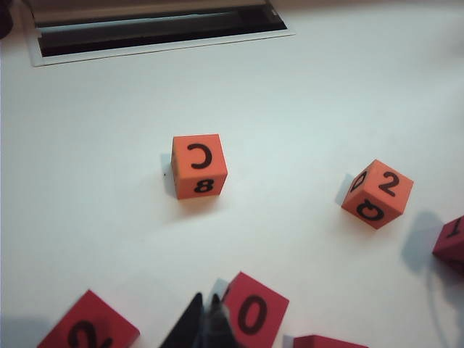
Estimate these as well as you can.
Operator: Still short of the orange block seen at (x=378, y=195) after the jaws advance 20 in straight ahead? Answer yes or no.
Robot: No.
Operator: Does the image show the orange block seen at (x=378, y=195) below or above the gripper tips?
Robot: Above.
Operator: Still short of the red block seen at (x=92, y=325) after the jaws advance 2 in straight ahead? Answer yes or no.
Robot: Yes.
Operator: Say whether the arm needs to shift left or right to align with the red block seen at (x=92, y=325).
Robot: left
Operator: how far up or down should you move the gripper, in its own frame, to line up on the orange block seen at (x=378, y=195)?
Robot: Down 4.7 in.
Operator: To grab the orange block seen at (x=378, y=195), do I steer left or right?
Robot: right
